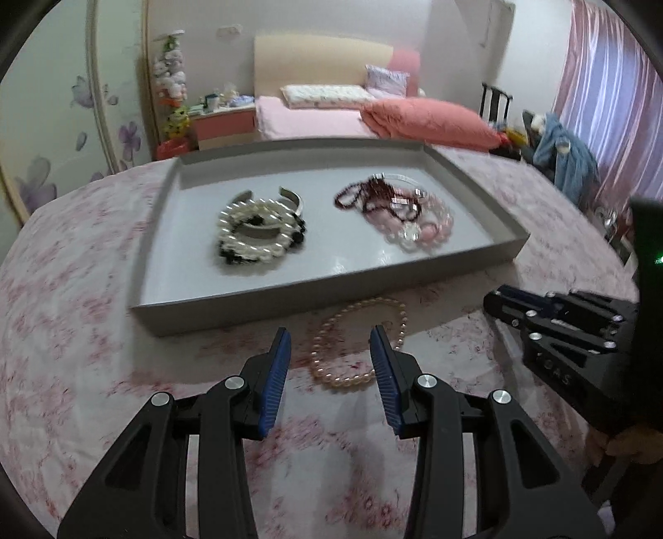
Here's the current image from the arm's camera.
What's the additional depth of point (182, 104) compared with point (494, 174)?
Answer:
101.4 cm
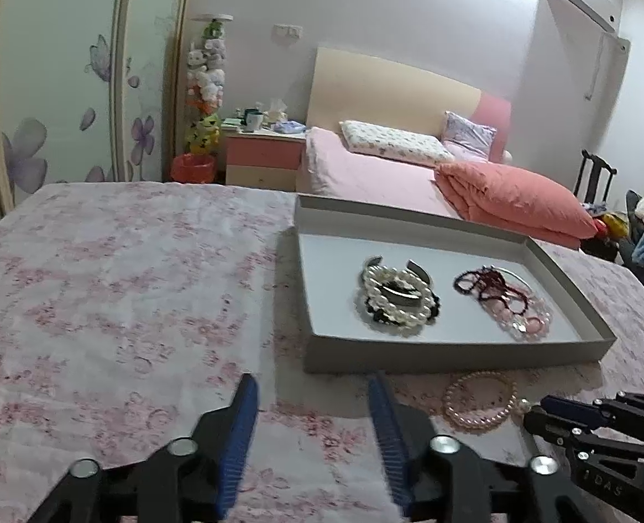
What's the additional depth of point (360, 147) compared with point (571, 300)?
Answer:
145.4 cm
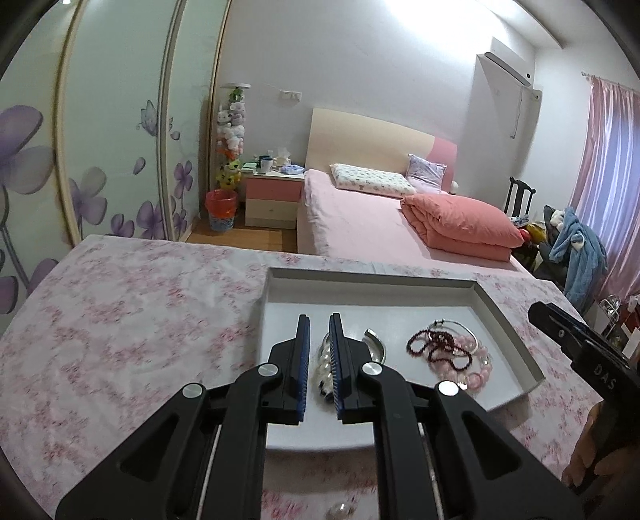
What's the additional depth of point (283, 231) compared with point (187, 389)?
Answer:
193.8 cm
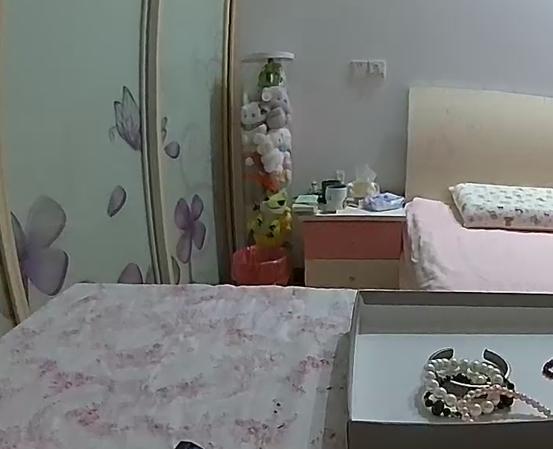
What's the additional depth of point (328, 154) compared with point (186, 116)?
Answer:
46.4 cm
